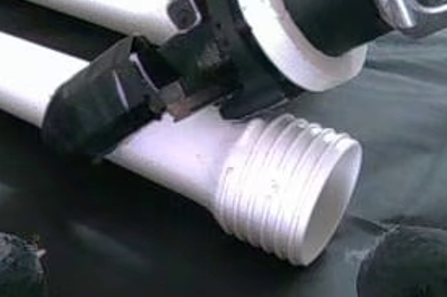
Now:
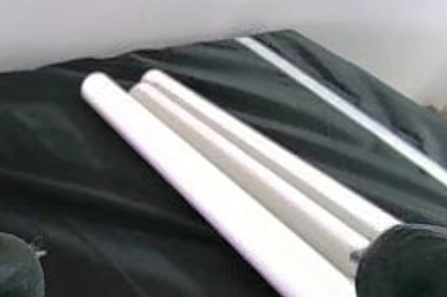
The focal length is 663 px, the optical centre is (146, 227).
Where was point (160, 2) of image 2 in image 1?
out of view
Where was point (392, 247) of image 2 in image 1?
on the gripper
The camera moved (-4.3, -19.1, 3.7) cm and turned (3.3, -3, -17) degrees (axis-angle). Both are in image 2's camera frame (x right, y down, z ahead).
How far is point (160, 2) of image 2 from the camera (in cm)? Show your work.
Match in image 1: out of view, so can't triangulate
Depth by eye ~ 78.2 cm
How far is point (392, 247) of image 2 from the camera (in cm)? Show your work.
Match in image 1: it moves with the camera, so can't triangulate
Depth by eye ~ 9.5 cm
